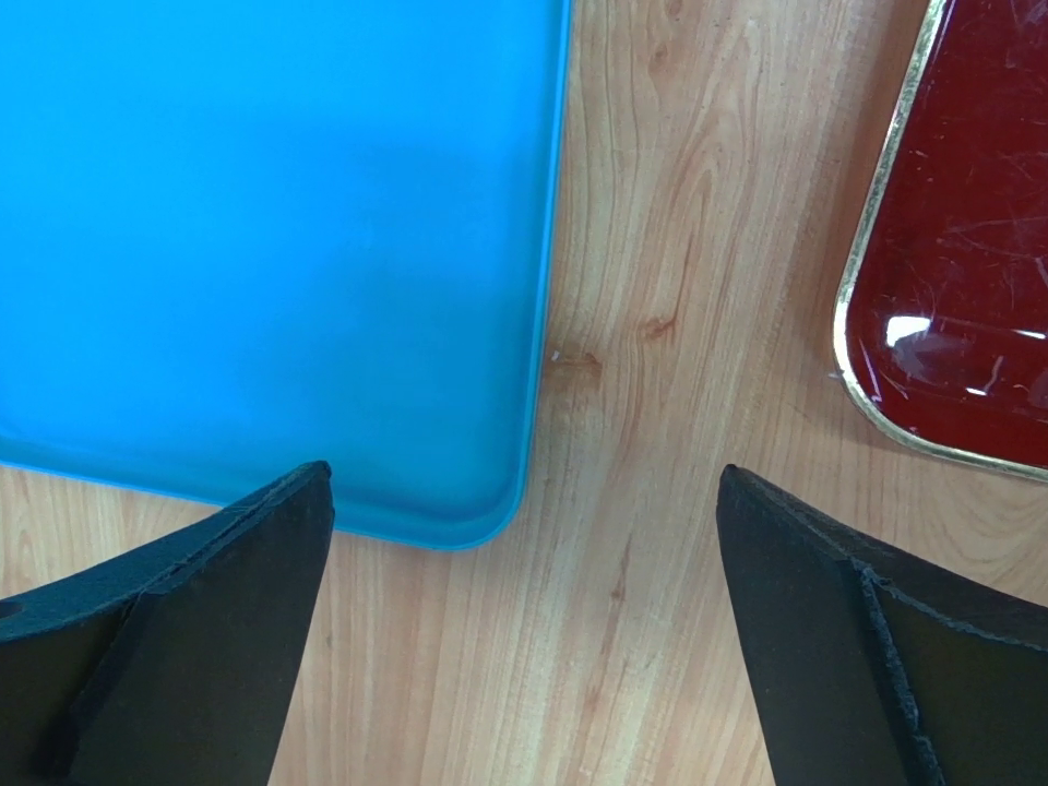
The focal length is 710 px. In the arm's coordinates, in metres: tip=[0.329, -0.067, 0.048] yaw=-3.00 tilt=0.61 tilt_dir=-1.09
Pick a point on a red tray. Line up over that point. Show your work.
Red tray: pixel (1025, 314)
Spot straight below the gripper: (560, 428)
Error right in the picture ≈ 0.103 m
Error up in the picture ≈ 0.036 m
Picture right, in the arm's axes = (cos(yaw), sin(yaw)) = (cos(-3.00), sin(-3.00)) = (-0.990, -0.141)
Picture up, in the arm's axes = (-sin(yaw), cos(yaw)) = (0.141, -0.990)
Move = error right · picture right + error up · picture up = 0.103 · (-0.990, -0.141) + 0.036 · (0.141, -0.990) = (-0.097, -0.050) m
Target = tip + move = (0.329, -0.067) + (-0.097, -0.050) = (0.232, -0.117) m
Distance to move = √((-0.097)² + (-0.050)²) = 0.109 m
Lined up already (within 0.02 m)? 0.109 ≥ 0.02, so no
